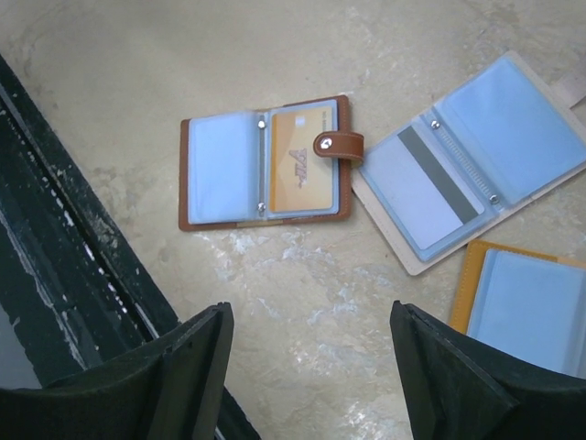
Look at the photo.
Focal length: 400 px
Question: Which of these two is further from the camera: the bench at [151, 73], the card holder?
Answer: The bench.

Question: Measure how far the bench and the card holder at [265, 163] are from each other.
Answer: 7 inches.

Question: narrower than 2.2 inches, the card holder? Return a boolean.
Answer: False

